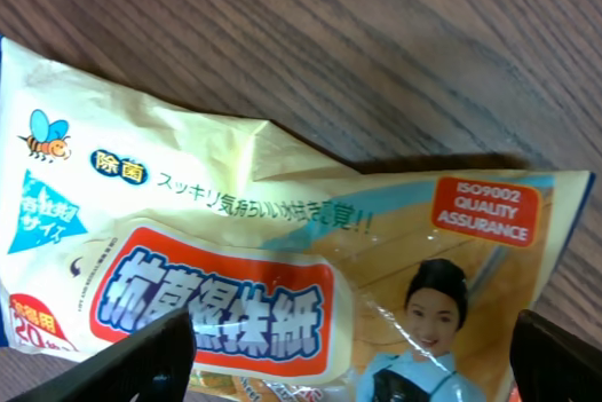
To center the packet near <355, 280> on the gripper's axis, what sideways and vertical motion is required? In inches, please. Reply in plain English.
0.1 in right and 0.1 in up to line up with the packet near <355, 280>.
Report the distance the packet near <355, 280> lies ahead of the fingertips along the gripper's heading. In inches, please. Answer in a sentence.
It's 0.7 in.
